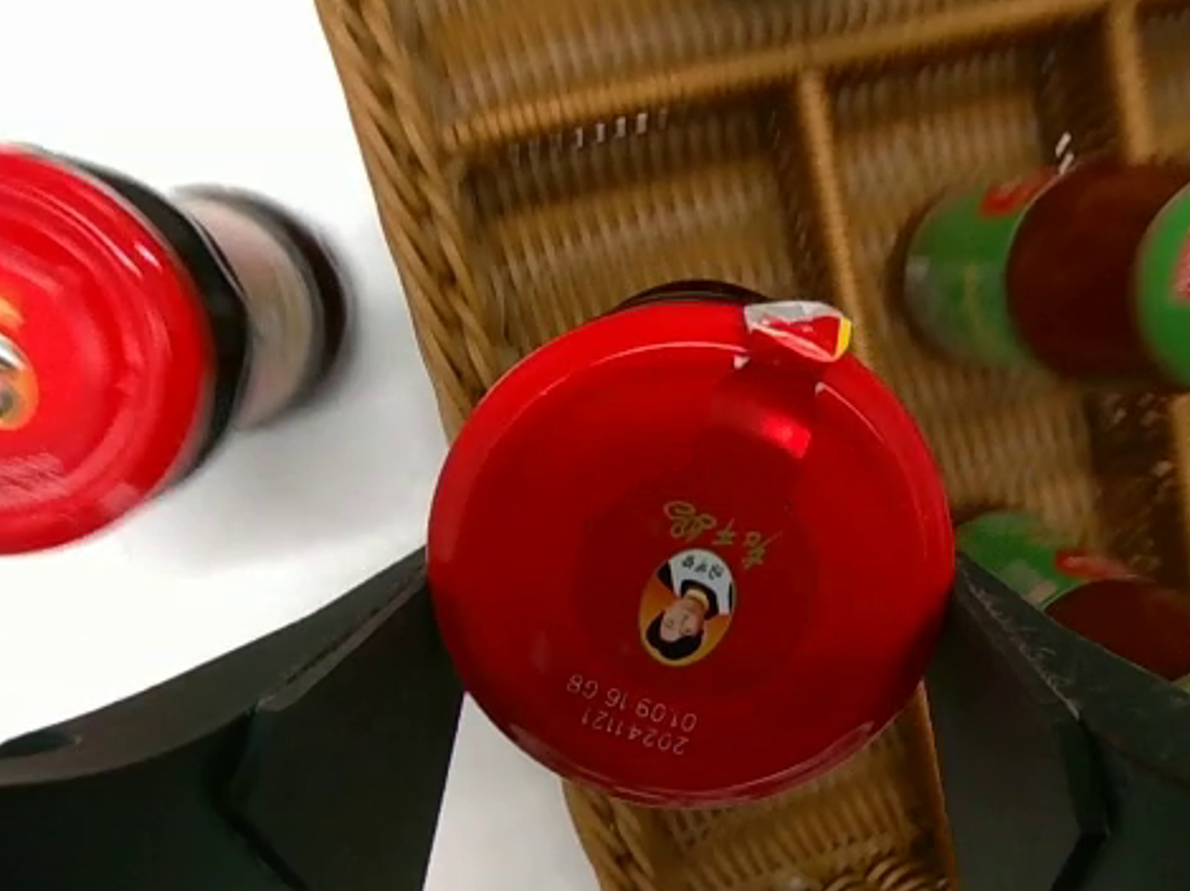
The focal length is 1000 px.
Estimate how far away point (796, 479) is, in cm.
11.6
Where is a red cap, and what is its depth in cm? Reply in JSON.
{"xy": [692, 550], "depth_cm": 11.8}
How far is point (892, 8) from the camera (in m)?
0.291
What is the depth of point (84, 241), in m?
0.153
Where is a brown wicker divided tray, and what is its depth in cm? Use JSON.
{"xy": [591, 120], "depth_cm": 23.2}
